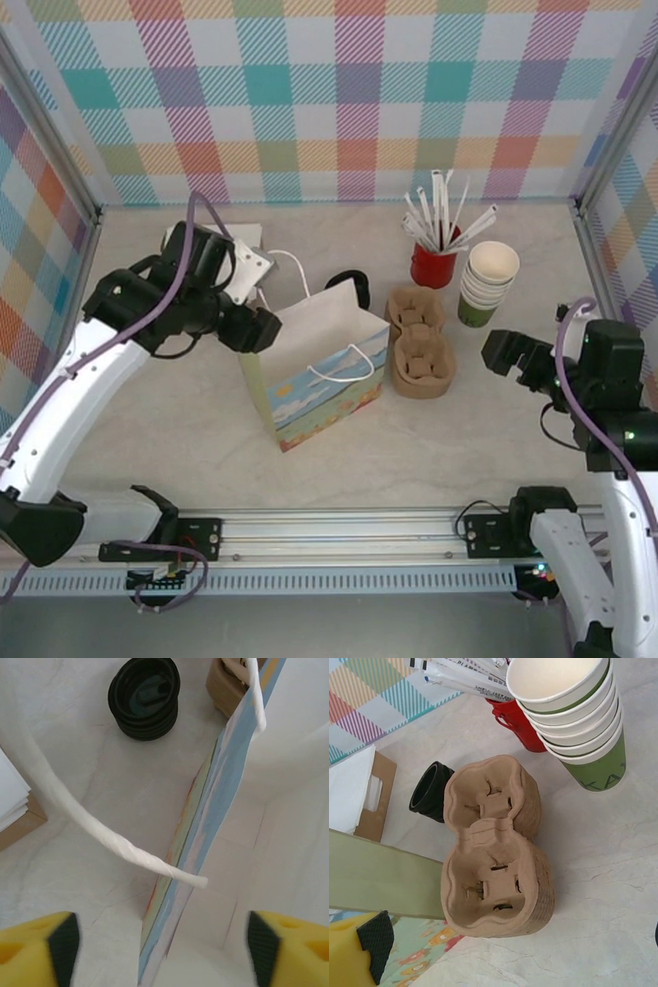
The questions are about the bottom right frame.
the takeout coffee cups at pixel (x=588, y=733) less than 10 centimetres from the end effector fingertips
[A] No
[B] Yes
[A]
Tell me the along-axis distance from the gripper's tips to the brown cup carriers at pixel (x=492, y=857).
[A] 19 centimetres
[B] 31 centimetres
[A]
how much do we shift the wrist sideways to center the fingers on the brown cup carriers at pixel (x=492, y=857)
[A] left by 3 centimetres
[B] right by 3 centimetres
[A]
